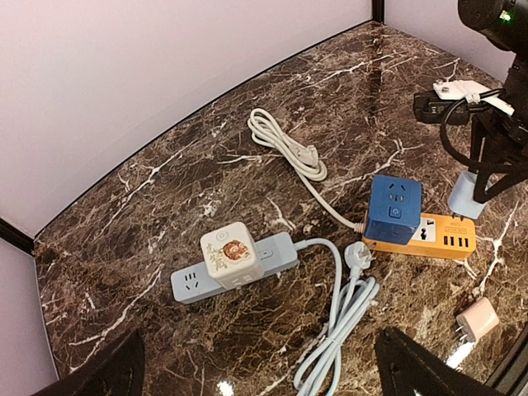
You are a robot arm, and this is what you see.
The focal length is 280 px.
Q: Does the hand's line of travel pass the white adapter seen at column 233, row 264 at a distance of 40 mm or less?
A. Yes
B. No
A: B
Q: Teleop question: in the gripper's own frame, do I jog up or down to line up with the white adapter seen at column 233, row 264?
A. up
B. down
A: B
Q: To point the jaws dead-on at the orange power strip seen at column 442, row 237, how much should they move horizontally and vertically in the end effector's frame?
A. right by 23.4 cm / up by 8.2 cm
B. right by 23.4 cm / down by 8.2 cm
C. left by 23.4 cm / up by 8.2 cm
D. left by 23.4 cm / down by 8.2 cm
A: B
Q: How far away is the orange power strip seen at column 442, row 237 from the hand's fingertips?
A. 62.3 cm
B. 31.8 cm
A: B
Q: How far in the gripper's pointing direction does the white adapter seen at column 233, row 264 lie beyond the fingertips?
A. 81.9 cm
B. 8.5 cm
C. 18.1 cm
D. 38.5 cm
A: C
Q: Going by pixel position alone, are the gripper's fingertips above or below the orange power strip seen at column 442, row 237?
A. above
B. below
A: B
